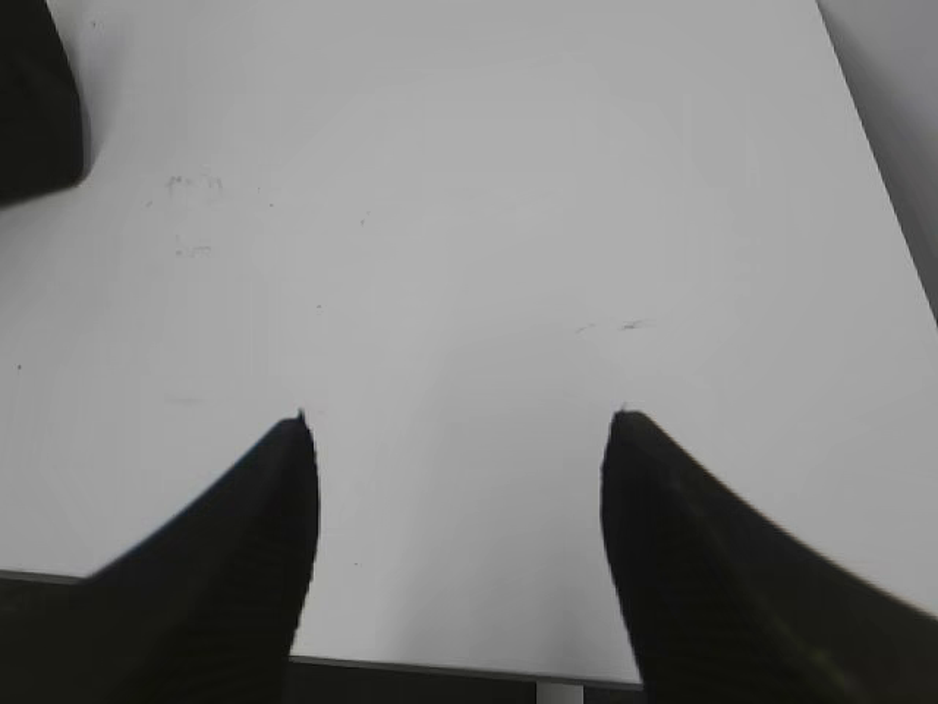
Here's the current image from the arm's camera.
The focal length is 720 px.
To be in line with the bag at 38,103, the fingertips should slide 226 mm left.
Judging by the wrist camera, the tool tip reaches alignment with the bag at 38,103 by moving up.
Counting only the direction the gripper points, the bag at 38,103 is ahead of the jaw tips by 317 mm.
